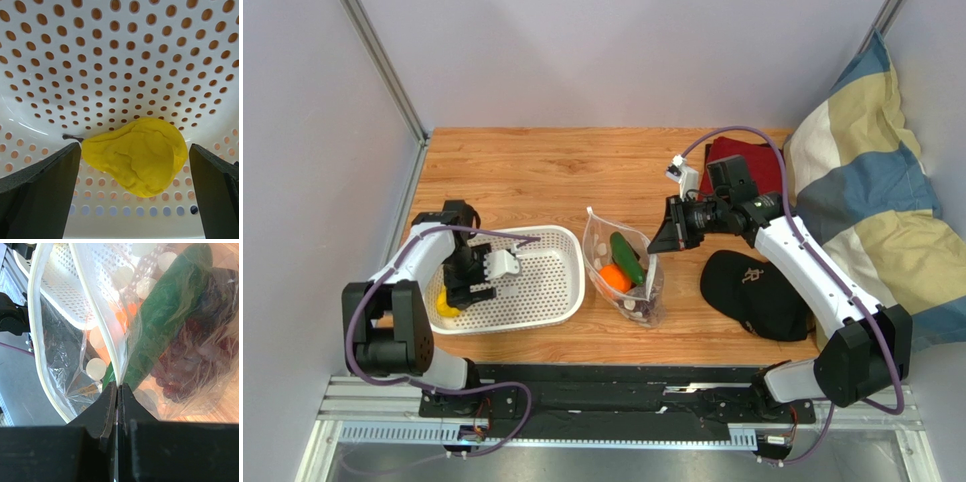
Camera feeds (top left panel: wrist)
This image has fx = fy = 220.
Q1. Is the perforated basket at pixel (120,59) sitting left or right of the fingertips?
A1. left

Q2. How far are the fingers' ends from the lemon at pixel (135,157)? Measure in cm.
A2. about 0.8 centimetres

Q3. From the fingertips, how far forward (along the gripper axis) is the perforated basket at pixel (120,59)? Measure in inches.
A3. about 1.9 inches

